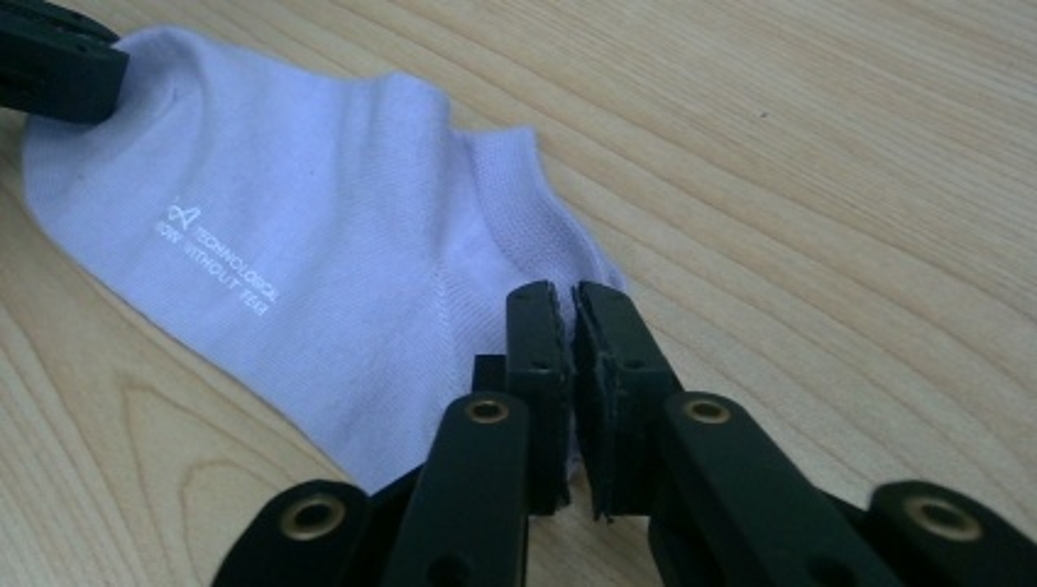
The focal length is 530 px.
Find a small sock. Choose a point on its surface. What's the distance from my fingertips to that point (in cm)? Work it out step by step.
Where the fingertips would meet: pixel (559, 324), depth ~ 11.2 cm
Small sock: pixel (319, 228), depth ~ 11.5 cm
Forward = object depth - fingertip depth = 11.5 - 11.2 = 0.3 cm
Right of the fingertips ~ -5.2 cm
Down from the fingertips ~ -2.1 cm
Straight-line distance = sqrt(forward**2 + right**2 + down**2) = sqrt(0.3**2 + (-5.2)**2 + (-2.1)**2) = 5.6 cm
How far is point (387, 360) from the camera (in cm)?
9.5
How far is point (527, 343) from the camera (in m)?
0.081
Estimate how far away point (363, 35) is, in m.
0.168
